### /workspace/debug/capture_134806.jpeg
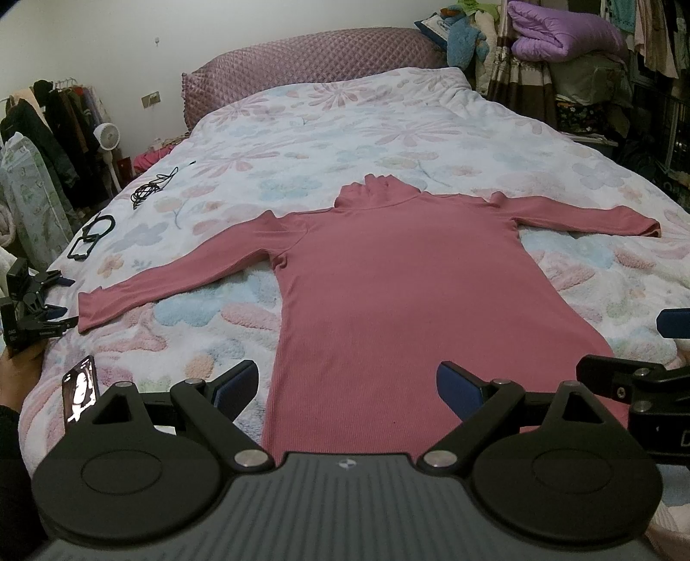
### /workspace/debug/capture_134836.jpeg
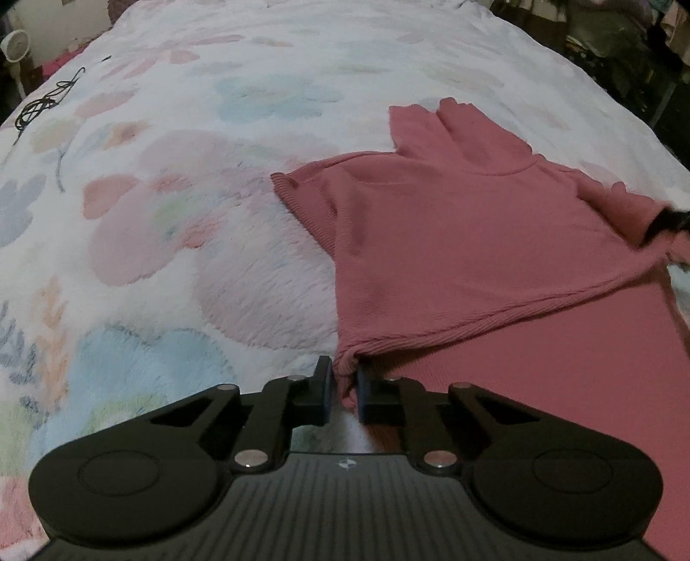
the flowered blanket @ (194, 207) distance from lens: 21.3 centimeters
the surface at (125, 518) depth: 3.4 centimeters
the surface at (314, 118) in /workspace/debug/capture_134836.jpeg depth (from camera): 31.9 centimeters
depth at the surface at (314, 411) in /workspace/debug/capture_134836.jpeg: 9.5 centimeters
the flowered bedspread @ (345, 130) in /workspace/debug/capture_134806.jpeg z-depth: 110.3 centimeters
